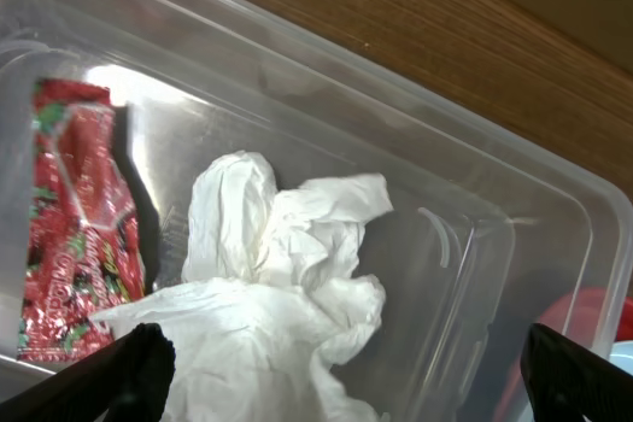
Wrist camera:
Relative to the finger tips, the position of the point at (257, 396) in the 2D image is lower.
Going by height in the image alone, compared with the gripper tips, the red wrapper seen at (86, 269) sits higher.
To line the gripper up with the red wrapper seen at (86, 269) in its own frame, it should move 12.9 cm left and 4.0 cm down.
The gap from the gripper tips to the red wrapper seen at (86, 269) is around 16.0 cm.
